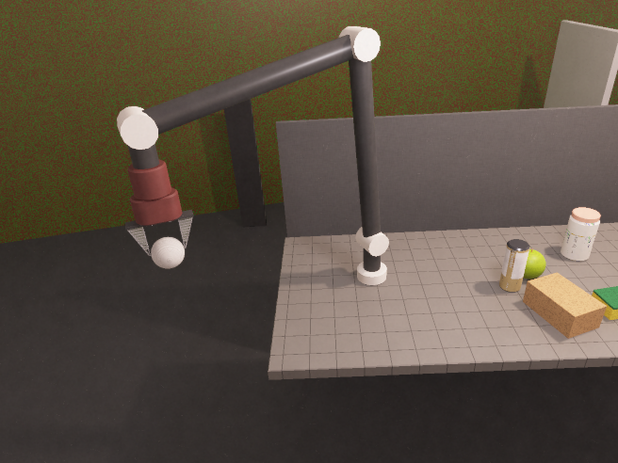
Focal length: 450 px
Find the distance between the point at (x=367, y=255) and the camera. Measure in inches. 46.1
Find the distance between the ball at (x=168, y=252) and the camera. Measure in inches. 35.7
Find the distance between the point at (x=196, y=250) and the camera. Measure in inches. 111.9
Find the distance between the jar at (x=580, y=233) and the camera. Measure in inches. 46.7
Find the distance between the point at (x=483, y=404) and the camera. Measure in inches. 66.9
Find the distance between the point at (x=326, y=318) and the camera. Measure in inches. 43.1
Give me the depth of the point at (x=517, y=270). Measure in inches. 43.1
